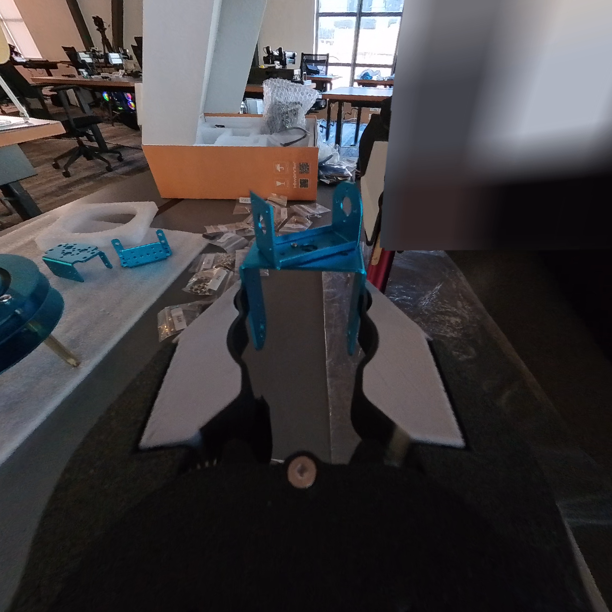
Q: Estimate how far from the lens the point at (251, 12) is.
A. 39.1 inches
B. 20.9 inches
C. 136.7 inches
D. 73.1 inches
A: B.
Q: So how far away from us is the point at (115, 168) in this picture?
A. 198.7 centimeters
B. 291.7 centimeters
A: B.
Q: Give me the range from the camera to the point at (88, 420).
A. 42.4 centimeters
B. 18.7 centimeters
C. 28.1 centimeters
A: B.
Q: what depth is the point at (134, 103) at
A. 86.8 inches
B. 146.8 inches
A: B.
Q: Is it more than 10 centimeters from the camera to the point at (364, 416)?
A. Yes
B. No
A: B.
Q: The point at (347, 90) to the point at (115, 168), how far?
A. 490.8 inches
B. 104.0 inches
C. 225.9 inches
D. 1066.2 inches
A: B.
